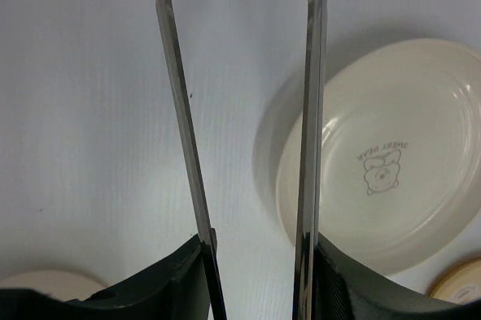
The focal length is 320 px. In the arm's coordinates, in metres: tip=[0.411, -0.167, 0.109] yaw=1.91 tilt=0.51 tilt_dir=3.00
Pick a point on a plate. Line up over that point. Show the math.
Plate: pixel (416, 114)
Where the gripper would land: (226, 168)
Offset right in the picture ≈ 0.149 m
Offset up in the picture ≈ 0.033 m
Picture right, in the arm's axes = (cos(yaw), sin(yaw)) = (cos(1.91), sin(1.91)) = (-0.333, 0.943)
Picture up, in the arm's axes = (-sin(yaw), cos(yaw)) = (-0.943, -0.333)
Move = offset right × picture right + offset up × picture up = 0.149 × (-0.333, 0.943) + 0.033 × (-0.943, -0.333) = (-0.081, 0.130) m
New position = tip + move = (0.411, -0.167) + (-0.081, 0.130) = (0.330, -0.037) m
Distance to move = √((-0.081)² + 0.130²) = 0.153 m
Lined up to begin with (within 0.02 m)? 0.153 ≥ 0.02, so no
